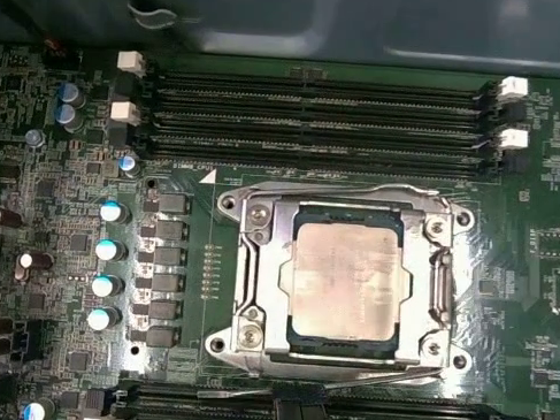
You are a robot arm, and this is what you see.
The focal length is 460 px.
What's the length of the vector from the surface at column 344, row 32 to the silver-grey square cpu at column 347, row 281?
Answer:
9.6 cm
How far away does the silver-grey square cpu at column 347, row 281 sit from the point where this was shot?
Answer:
17.3 cm
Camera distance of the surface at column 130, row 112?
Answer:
17.1 cm
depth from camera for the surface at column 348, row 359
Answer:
17.2 cm
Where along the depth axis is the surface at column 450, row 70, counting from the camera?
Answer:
19.5 cm
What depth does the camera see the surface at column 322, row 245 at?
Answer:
17.6 cm
